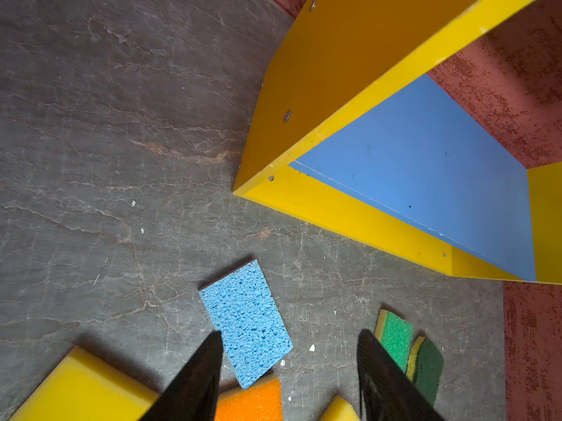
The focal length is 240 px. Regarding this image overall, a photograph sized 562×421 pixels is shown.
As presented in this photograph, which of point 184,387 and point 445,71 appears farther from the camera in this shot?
point 445,71

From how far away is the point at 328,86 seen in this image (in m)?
0.151

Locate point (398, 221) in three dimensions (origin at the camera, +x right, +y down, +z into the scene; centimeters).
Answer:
(22.6, 1.9, 44.6)

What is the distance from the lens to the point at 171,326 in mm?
266

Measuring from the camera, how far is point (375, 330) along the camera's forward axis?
0.397 meters

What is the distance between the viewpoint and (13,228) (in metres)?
0.221

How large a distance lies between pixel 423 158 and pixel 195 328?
33.0 centimetres

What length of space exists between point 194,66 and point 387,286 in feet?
1.478

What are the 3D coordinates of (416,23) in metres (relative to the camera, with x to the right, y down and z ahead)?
(0.055, -0.071, 0.095)

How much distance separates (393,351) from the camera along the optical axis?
0.384 m

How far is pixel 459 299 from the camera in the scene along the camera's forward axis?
1.726ft

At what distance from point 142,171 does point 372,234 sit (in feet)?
1.161

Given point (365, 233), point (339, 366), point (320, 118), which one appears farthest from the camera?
point (365, 233)

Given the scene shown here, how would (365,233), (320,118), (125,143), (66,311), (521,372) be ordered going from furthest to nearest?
(521,372) > (365,233) > (125,143) > (66,311) > (320,118)

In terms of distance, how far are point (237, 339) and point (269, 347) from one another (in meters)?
0.044

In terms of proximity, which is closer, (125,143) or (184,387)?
(184,387)

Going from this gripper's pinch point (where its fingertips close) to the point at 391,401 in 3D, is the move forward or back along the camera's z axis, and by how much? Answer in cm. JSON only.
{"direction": "back", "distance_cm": 3.0}

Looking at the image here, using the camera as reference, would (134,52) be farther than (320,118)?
Yes

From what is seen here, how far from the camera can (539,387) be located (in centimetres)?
55.6

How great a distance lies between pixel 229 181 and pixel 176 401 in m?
0.271

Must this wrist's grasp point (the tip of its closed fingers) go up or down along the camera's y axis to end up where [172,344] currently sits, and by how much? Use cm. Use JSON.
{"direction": "down", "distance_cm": 8.6}

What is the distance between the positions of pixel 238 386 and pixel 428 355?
344mm

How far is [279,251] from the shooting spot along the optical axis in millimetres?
338

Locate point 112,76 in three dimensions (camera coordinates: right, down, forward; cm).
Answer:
(-18.9, -14.1, 27.4)

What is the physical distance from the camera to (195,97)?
12.33 inches

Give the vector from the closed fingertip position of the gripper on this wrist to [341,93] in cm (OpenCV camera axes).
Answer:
(3.2, -11.3, 3.9)

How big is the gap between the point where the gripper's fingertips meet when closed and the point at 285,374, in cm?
27.2
